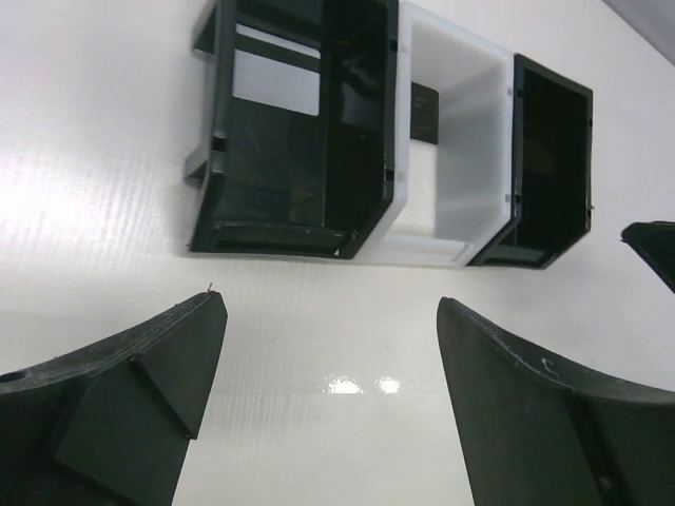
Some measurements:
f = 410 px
> Depth estimate for the spot at x=563, y=228, please.
41.3 cm
> Camera-to-spot at x=369, y=404 range?
36.1 cm
> By what amount is the spot at x=547, y=109 deeper than the spot at x=439, y=52?
7.8 cm
> How far is the spot at x=609, y=85 from me, looking through this camera?
56.1 cm
> Which one is closer up, the spot at x=630, y=185 or the spot at x=135, y=234?
the spot at x=135, y=234
> I need the actual distance from the spot at x=369, y=404 to the spot at x=630, y=185, not the on-screen one.
50.8 cm
> how far is the spot at x=547, y=109 from the spot at x=609, y=85 in real life
24.2 cm
